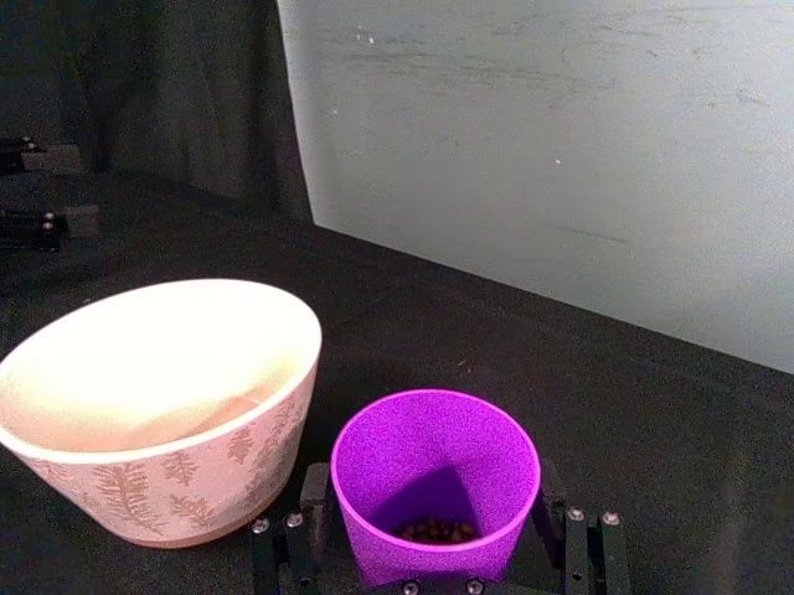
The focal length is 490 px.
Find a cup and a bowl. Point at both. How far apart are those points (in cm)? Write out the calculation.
Cup: pixel (426, 453), depth ≈ 16.4 cm
Bowl: pixel (155, 403), depth ≈ 26.8 cm
Offset in the image plane ≈ 14.3 cm
Depth offset = 26.8 − 16.4 = 10.4 cm
Straight-line distance = √(offset in the image plane² + depth offset²) = √(14.3² + 10.4²) = 17.7 cm
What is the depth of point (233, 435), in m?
0.17
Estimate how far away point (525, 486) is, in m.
0.14
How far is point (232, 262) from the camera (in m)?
0.48
